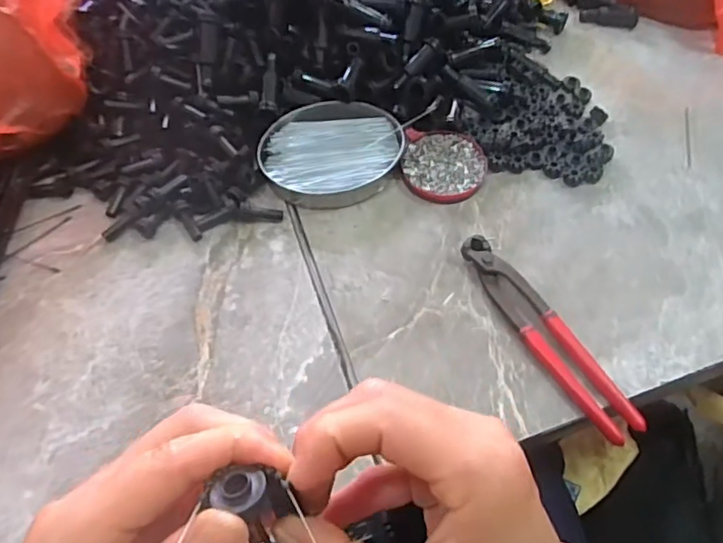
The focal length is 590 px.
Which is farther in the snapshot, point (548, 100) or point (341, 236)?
point (548, 100)

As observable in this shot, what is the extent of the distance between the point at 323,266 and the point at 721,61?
0.52m

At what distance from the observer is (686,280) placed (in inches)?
19.66

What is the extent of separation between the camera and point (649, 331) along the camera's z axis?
1.552ft

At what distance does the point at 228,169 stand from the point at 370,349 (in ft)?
0.70

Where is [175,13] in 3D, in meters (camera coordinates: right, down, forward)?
(-0.178, -0.249, 0.576)

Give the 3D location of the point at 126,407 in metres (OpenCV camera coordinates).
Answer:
(-0.177, 0.103, 0.455)

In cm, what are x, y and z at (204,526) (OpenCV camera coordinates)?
(-4.9, 8.1, 18.9)

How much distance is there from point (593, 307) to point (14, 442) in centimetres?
46.0

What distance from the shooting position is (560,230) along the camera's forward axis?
0.53m

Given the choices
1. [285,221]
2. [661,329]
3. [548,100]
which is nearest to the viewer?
[661,329]

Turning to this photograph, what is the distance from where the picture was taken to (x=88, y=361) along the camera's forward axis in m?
0.47

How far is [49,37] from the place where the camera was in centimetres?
53.9

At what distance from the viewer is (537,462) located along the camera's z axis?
598 millimetres

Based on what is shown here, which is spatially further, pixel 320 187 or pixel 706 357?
pixel 320 187

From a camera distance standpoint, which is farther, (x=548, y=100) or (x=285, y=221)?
(x=548, y=100)

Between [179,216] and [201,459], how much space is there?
14.41 inches

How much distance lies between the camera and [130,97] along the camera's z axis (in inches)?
22.75

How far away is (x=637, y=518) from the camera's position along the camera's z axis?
59.1 cm

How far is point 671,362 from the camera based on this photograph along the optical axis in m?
0.46

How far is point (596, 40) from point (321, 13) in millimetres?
319

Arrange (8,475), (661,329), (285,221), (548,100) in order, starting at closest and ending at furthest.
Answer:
(8,475), (661,329), (285,221), (548,100)

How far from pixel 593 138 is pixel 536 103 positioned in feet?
0.23
